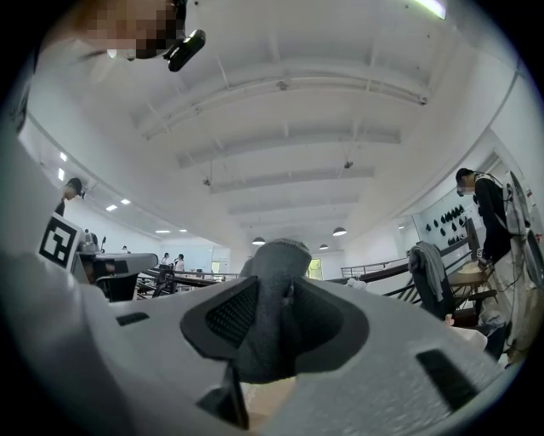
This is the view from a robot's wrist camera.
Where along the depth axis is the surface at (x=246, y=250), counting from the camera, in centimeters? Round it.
approx. 686 cm

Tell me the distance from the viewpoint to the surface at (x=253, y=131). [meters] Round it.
approx. 2.31 m

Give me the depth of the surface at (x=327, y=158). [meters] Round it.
approx. 3.04 m

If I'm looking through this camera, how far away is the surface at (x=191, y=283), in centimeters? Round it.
approx. 109 cm

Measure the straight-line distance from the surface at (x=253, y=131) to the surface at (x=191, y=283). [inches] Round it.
approx. 107 in

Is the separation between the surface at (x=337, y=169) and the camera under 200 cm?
no

